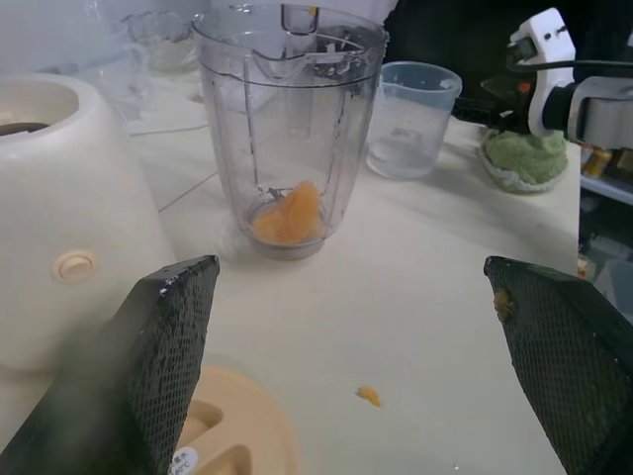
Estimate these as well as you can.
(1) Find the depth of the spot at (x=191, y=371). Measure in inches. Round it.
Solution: 3 in
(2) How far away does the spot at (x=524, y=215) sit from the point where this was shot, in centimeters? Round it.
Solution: 42 cm
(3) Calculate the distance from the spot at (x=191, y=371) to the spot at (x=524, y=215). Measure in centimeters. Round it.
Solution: 43 cm
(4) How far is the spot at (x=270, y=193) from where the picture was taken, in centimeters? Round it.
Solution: 28 cm
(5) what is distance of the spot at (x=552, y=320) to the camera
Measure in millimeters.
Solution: 72 mm
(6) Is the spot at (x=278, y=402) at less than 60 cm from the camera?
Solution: yes
